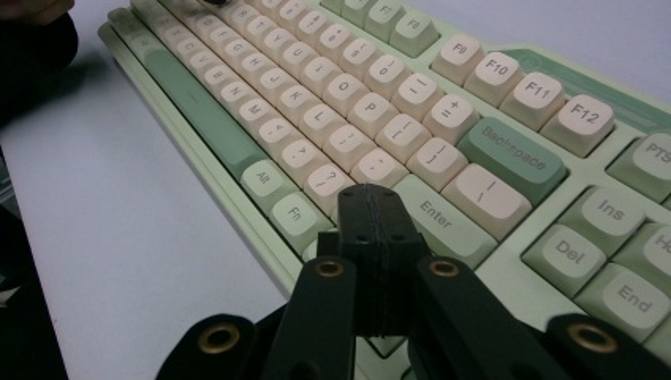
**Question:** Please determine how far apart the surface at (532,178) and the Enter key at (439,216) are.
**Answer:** Measured point to point, the surface at (532,178) and the Enter key at (439,216) are 1.4 inches apart.

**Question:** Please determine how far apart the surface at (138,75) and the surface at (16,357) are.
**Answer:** Measured point to point, the surface at (138,75) and the surface at (16,357) are 7.1 inches apart.

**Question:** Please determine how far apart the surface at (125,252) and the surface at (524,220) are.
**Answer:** Measured point to point, the surface at (125,252) and the surface at (524,220) are 7.2 inches apart.

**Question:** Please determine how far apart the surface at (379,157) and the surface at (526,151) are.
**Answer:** Measured point to point, the surface at (379,157) and the surface at (526,151) are 2.1 inches apart.

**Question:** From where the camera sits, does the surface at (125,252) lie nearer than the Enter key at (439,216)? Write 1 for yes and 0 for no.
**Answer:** 0

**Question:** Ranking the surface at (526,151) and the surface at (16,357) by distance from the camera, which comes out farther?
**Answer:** Ranking the surface at (526,151) and the surface at (16,357) by depth, the farther comes out as the surface at (16,357).

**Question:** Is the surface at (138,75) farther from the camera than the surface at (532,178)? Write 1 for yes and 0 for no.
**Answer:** 1

